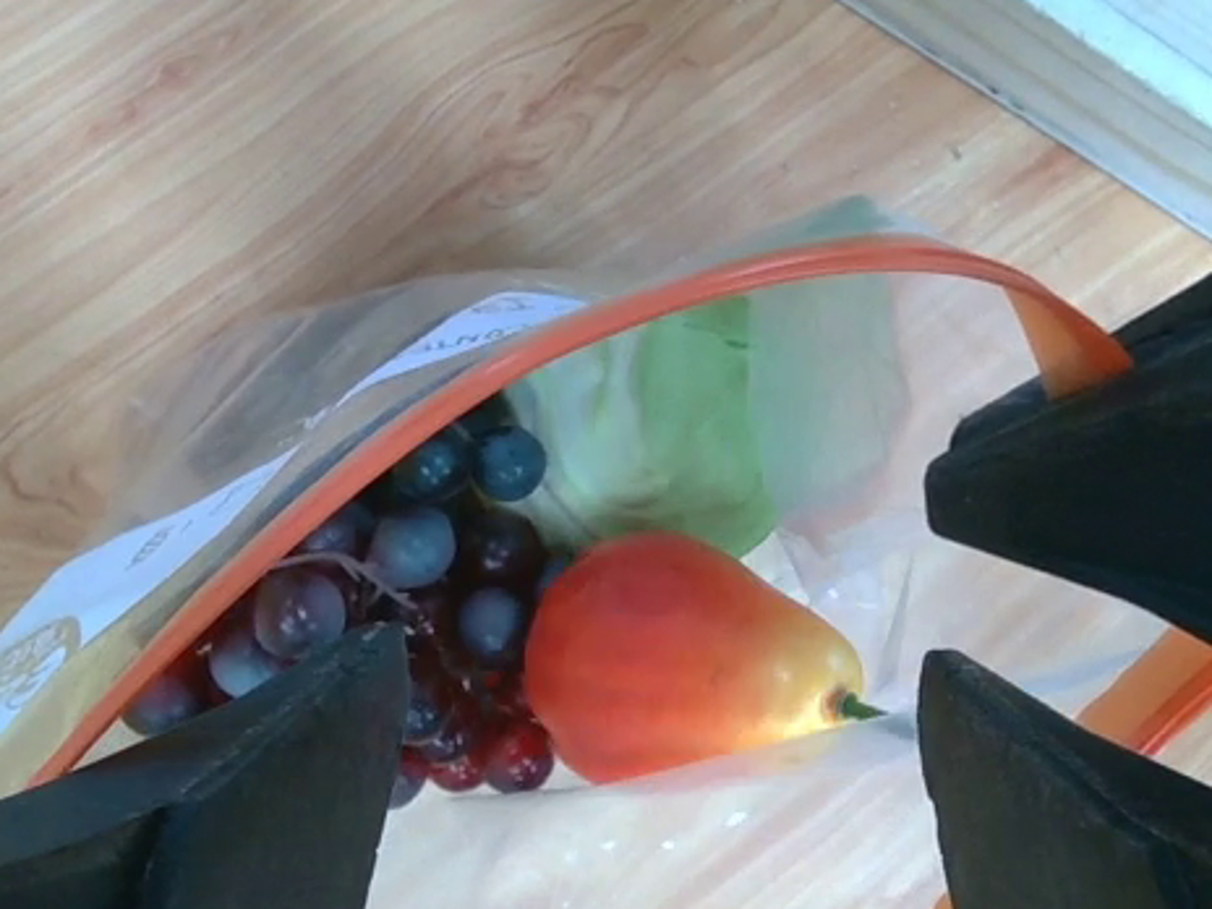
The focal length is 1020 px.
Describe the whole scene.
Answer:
A clear plastic bag with an orange edge lies open on a wood-grain surface, with dark grapes, a red and yellow pear-shaped fruit and something pale green in it. Black gripper parts reach in from the sides, and one at the right is at the bag's orange edge.
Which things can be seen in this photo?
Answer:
Clear bag with orange trim, dark grapes, red-orange pear-shaped fruit, pale green item, black gripper fingers, wood-grain surface.
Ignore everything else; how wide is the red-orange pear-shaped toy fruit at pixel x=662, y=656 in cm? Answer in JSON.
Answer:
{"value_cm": 7.1}
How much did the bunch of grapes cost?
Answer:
Can't tell from the photo.
